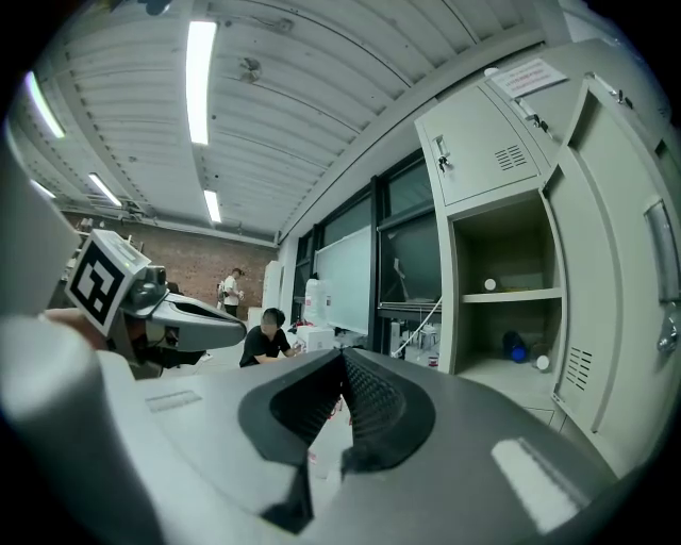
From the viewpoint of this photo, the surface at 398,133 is 1.2 m away.
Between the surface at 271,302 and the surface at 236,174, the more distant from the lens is the surface at 271,302.
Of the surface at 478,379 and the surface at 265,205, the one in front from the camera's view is the surface at 478,379.
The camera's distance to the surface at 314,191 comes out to 2.4 m.
